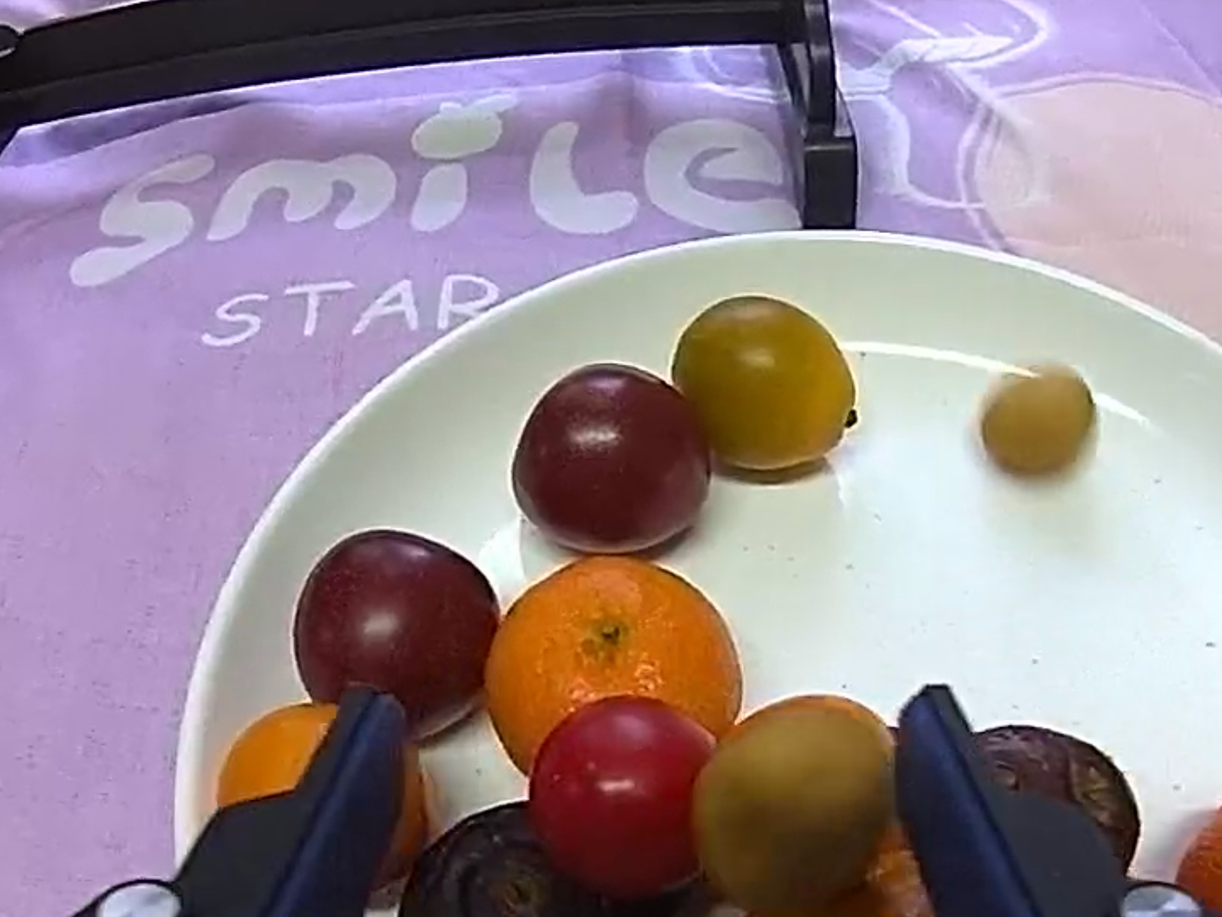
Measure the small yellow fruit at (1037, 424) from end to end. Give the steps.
Real size: about 2.6 cm
Endpoints: (1037, 369), (1037, 479)
Size in the image = 479 - 369 = 110 px
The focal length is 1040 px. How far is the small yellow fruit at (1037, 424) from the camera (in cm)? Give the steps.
Distance = focal length * real size / size in the image = 1040 * 2.6 / 110 = 24.6 cm
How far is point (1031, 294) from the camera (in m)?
0.246
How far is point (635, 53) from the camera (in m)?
0.368
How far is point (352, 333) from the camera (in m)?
0.273
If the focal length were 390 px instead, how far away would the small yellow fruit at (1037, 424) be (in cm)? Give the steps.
Distance = focal length * real size / size in the image = 390 * 2.6 / 110 = 9.2 cm
